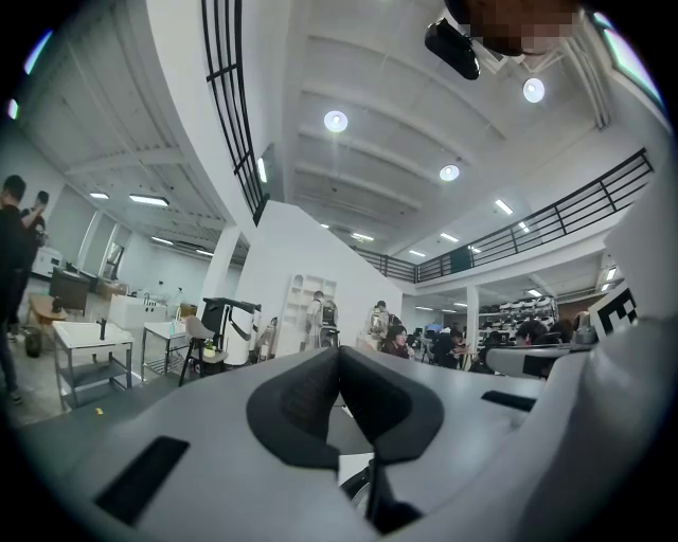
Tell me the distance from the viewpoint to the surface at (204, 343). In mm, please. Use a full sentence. Relative to the camera, the surface at (204, 343) sits at a depth of 1347 millimeters.
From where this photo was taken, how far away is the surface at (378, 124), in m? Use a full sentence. The range from the camera to the surface at (378, 124) is 3.713 meters.
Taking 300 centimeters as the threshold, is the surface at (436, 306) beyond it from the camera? Yep.
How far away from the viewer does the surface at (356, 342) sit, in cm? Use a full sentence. Seen from the camera, the surface at (356, 342) lies at a depth of 349.8 centimeters.
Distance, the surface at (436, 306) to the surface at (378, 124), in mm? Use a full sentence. From the surface at (436, 306) to the surface at (378, 124) it is 7554 millimeters.
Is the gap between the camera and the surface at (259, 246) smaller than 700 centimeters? Yep.
